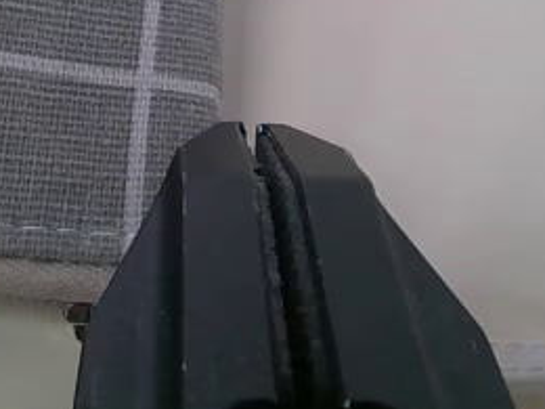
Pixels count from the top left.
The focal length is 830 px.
How far is the spot at (51, 61) located from the spot at (208, 217)? Give it in centimetres. Answer in JSON.
=> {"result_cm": 3.6}
i need the depth for the spot at (158, 177)
Give it in centimetres. Answer in JSON.
=> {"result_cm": 9.8}
depth from camera for the spot at (271, 189)
Give it in centimetres. Answer in JSON.
=> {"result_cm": 7.8}
Between the spot at (183, 5) and the spot at (271, 189), what's the distance? Give it in centimetres. Answer in JSON.
=> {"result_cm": 3.8}
For the spot at (120, 74) and the spot at (200, 277), which is farther from the camera? Answer in JSON.
=> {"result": "spot at (120, 74)"}
From the camera, how far is the spot at (208, 217)? Give it in centimetres. Answer in JSON.
=> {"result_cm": 7.2}
